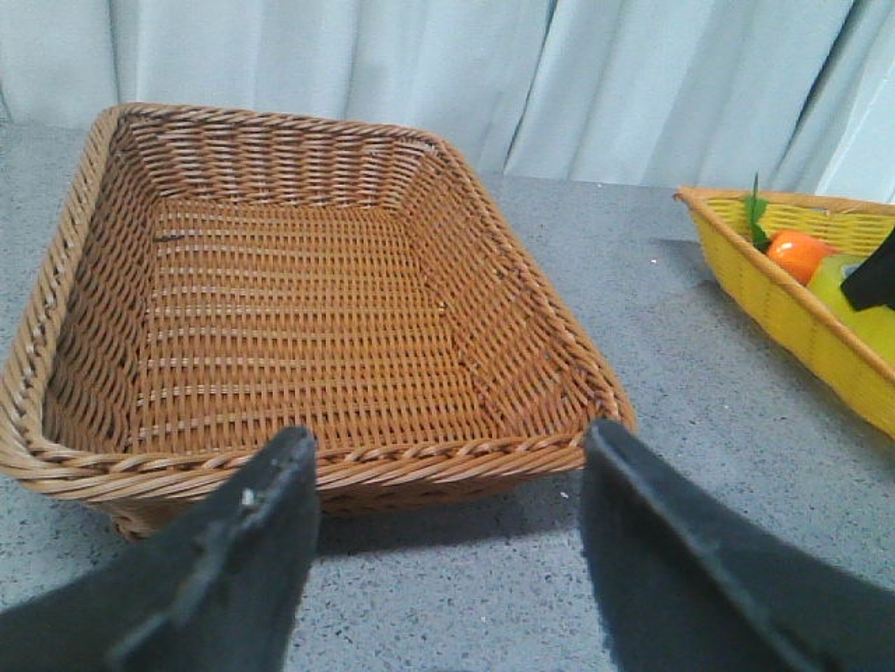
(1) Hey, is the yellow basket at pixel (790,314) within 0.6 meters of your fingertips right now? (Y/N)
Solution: Y.
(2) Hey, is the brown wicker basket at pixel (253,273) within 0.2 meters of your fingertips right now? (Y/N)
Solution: N.
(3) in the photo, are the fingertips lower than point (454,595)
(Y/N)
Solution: N.
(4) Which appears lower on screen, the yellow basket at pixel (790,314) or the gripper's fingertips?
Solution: The gripper's fingertips.
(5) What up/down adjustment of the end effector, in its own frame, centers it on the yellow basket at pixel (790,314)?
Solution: 0.095 meters down.
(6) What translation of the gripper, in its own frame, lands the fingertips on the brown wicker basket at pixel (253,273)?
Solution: 0.114 meters to the left, 0.056 meters down, 0.306 meters forward.
